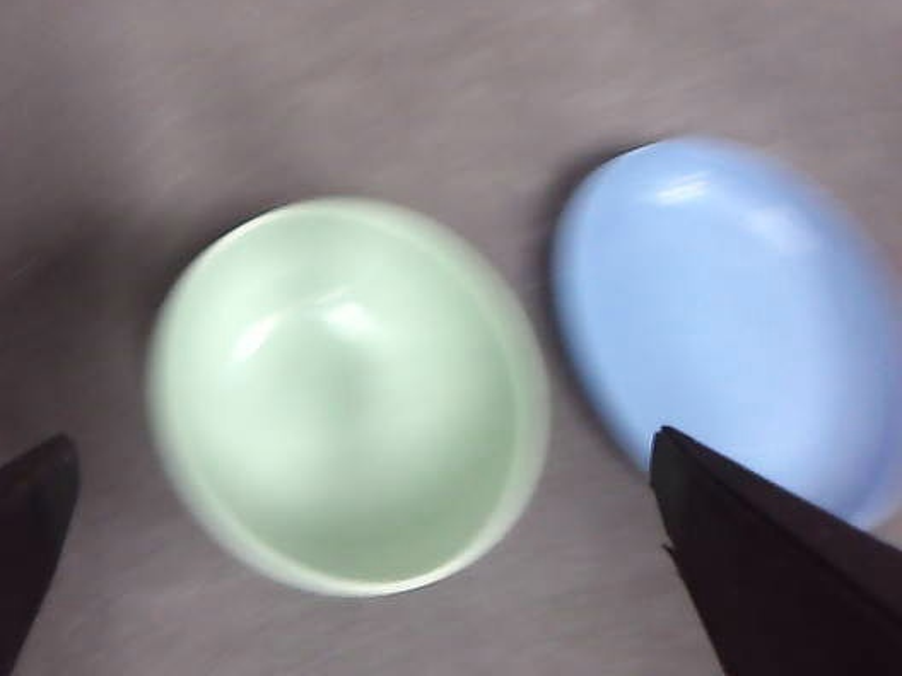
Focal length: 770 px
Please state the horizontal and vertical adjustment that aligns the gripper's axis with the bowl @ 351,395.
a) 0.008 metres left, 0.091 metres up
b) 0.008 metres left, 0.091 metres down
b) 0.008 metres left, 0.091 metres down
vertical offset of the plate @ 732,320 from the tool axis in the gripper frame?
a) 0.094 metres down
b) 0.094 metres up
a) 0.094 metres down
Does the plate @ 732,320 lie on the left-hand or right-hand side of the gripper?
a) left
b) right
b) right
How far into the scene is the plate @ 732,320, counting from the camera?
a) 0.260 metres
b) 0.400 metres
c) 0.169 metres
b) 0.400 metres
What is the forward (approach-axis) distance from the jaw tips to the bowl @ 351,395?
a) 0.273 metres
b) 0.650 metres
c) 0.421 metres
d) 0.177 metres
d) 0.177 metres
